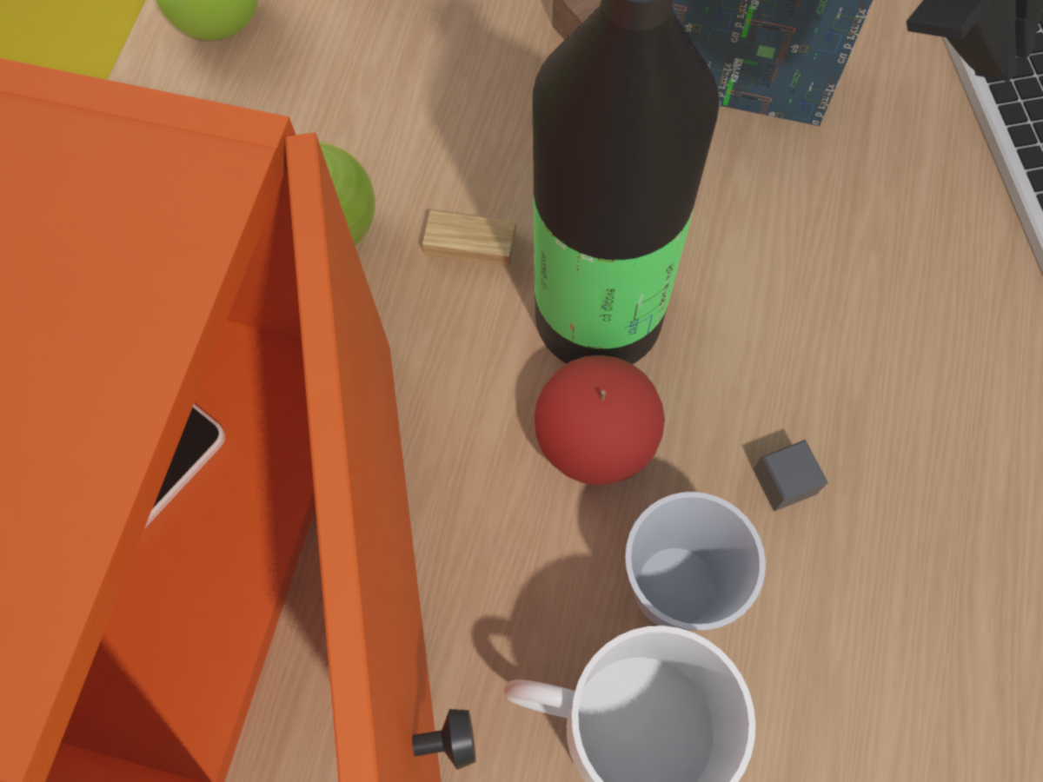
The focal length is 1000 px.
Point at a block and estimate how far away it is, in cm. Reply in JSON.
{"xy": [790, 475], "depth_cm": 61.3}
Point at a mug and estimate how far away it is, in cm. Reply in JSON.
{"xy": [653, 711], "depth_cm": 59.0}
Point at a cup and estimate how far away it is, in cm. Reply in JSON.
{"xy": [694, 561], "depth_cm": 62.1}
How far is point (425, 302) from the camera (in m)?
0.694
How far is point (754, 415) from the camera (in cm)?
66.0
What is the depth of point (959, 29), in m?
0.376
